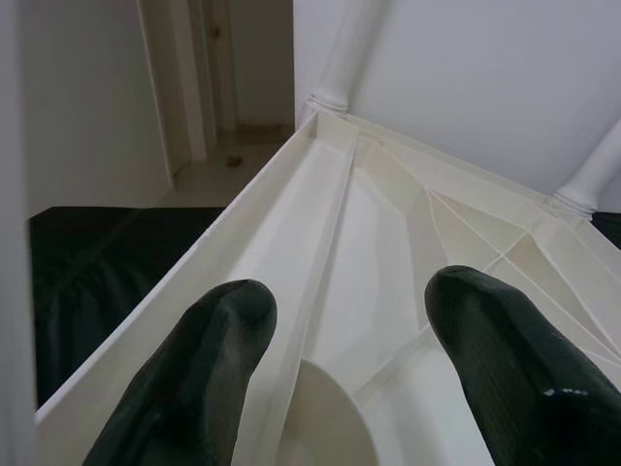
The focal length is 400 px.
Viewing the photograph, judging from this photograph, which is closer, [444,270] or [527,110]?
[444,270]

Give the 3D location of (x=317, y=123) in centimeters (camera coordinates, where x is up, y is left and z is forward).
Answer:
(12.9, 0.2, 45.3)

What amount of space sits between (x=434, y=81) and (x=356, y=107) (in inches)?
3.49

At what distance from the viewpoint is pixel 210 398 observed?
63 mm

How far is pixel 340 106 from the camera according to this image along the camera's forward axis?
17.44 inches

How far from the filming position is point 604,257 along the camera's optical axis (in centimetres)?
40.0

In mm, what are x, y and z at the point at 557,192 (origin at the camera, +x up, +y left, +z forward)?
(52, -284, 472)

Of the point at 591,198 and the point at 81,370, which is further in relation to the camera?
the point at 591,198

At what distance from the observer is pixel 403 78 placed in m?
0.435

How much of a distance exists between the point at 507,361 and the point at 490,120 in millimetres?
439

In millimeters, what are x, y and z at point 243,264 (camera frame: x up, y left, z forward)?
(-16, 42, 216)

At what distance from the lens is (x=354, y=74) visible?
0.438 metres

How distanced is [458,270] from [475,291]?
1.3cm

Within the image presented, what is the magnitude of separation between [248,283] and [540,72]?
455 mm

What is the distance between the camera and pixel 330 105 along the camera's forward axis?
0.444 meters

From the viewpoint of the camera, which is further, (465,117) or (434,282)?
(465,117)

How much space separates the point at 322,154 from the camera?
0.439 metres

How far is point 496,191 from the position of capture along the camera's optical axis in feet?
1.535

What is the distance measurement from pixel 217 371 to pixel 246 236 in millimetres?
170

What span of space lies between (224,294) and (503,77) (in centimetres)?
44.8

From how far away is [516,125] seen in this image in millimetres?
447
